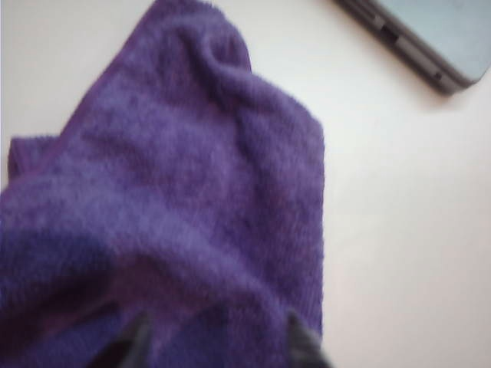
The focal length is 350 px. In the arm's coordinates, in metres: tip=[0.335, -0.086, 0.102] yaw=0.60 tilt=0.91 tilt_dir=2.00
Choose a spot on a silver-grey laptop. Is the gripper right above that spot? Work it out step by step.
Silver-grey laptop: at (443, 34)
Going straight down, the gripper lands at: (201, 325)
Gap right in the image ≈ 0.150 m
Gap up in the image ≈ 0.186 m
Image right, in the arm's axes = (cos(yaw), sin(yaw)) = (cos(0.60), sin(0.60)) = (0.825, 0.565)
Image up, in the arm's axes = (-sin(yaw), cos(yaw)) = (-0.565, 0.825)
Move = gap right × image right + gap up × image up = 0.150 × (0.825, 0.565) + 0.186 × (-0.565, 0.825) = (0.019, 0.238) m
Goal = tip + move = (0.335, -0.086) + (0.019, 0.238) = (0.354, 0.152) m
Length of the move = √(0.019² + 0.238²) = 0.239 m
Lined up (within 0.02 m)? 0.239 ≥ 0.02, so no
